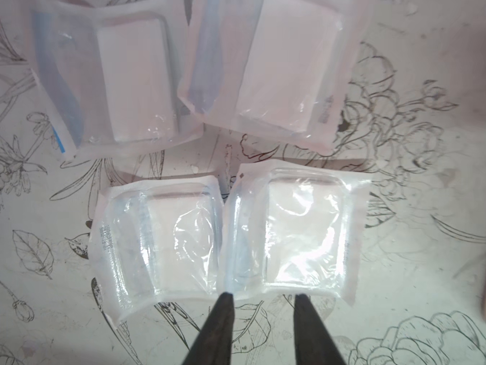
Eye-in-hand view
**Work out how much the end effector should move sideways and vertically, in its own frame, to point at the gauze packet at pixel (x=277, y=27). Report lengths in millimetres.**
Go 8 mm to the right and 94 mm up.

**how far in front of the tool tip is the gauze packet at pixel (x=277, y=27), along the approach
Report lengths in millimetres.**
115 mm along the approach axis.

